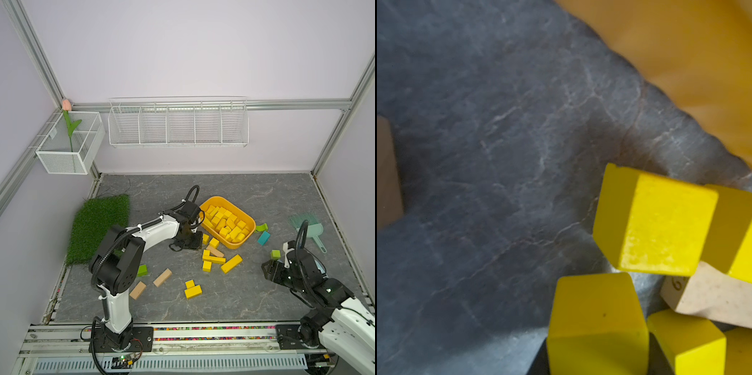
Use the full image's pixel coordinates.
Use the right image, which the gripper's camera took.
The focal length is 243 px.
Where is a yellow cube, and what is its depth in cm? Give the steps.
Pixel: (594, 317)
Edges: (547, 347), (648, 339)
Size in the image = sqrt((648 - 547)^2 + (347 - 339)^2) = 101 px
Real size ≈ 3.0 cm
Distance = focal length * real size / size in the image = 243 * 3.0 / 101 = 7.2 cm
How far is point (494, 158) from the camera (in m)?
0.09
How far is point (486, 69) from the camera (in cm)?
7.8
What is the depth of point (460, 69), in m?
0.08
